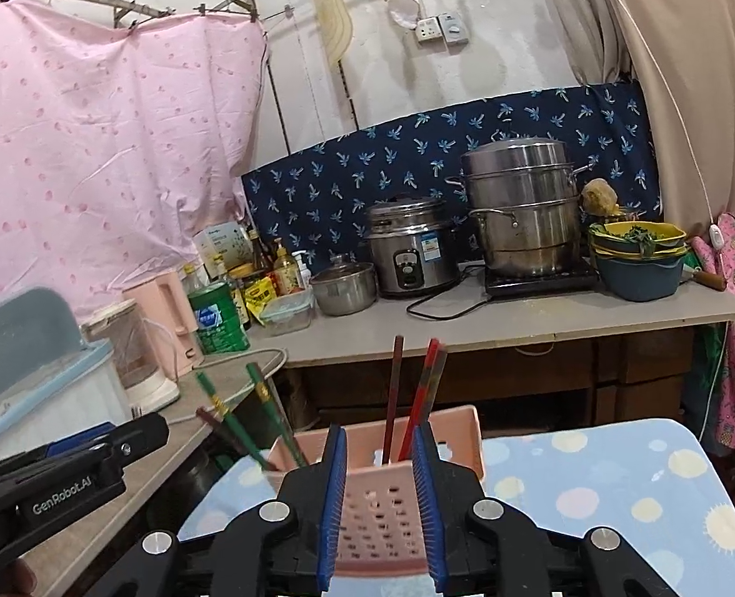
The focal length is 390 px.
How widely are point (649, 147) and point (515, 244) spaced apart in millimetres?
604

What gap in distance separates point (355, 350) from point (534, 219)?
1.641ft

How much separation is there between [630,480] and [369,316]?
76.3 cm

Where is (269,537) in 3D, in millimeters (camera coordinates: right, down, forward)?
(-20, 47, 65)

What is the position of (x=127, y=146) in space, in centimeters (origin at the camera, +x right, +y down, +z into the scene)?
(-68.1, -45.3, 89.2)

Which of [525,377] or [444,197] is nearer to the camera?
[525,377]

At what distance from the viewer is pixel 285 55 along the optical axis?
1.29 m

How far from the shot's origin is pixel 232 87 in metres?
1.22

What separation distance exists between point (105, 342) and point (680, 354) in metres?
1.16

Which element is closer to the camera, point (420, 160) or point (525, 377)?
point (525, 377)

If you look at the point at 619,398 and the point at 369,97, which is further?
the point at 369,97

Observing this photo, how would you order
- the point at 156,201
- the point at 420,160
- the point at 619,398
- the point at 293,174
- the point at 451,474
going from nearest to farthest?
the point at 451,474
the point at 619,398
the point at 156,201
the point at 420,160
the point at 293,174

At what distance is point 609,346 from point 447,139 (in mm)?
782

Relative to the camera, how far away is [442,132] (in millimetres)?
1140

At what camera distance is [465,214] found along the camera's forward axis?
121.5cm

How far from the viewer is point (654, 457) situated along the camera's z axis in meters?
0.34

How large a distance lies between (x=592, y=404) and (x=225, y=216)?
1.33m

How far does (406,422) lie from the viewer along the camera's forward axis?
327 mm

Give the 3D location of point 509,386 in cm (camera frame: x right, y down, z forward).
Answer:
(32.1, 19.3, 81.7)

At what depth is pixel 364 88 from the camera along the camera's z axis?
126.6cm

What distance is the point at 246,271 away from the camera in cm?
128.1

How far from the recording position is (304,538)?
0.07m

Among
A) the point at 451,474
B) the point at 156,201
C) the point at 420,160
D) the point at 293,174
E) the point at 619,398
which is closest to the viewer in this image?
the point at 451,474
